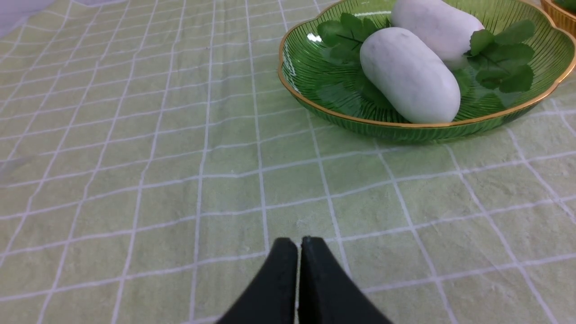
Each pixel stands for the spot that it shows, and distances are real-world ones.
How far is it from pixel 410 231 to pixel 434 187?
44mm

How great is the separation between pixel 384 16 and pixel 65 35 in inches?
18.16

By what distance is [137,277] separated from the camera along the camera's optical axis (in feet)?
0.87

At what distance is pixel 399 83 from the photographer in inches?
12.60

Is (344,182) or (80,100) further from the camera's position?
(80,100)

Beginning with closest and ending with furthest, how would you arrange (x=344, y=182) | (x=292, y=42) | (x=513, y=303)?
(x=513, y=303) → (x=344, y=182) → (x=292, y=42)

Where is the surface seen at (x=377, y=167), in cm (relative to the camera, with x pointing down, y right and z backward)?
(0.0, 6.7, -31.0)

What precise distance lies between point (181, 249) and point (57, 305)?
0.08 meters

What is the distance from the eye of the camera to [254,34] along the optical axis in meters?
0.52

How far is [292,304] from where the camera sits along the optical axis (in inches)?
3.37

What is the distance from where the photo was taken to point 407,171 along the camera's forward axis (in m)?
0.30

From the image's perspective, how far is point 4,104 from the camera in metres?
0.47

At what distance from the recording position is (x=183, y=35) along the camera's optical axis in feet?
1.79

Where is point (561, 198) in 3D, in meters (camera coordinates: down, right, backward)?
(0.021, 0.178, -0.267)

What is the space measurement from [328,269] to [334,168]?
22.6cm

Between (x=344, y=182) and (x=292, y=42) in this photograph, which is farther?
(x=292, y=42)

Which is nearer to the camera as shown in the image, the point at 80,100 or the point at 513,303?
the point at 513,303

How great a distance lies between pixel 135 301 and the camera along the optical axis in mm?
254

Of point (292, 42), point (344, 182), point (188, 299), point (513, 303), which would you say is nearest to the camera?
point (513, 303)

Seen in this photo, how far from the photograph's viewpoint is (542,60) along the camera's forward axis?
0.34m

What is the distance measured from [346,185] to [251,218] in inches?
2.93

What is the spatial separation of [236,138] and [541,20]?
0.963 ft

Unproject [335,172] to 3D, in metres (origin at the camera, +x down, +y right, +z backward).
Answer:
(0.004, 0.036, -0.314)
